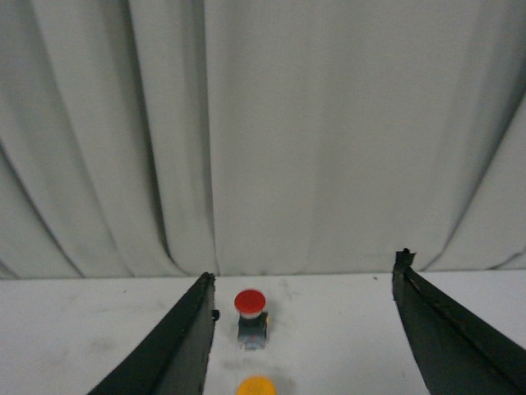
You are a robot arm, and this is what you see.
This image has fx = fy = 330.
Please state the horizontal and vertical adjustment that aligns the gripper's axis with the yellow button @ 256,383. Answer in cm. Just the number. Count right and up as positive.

-1.5, -23.5

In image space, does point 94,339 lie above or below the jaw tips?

below

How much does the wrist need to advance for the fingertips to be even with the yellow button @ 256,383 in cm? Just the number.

10.6

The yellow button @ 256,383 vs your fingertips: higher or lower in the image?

lower

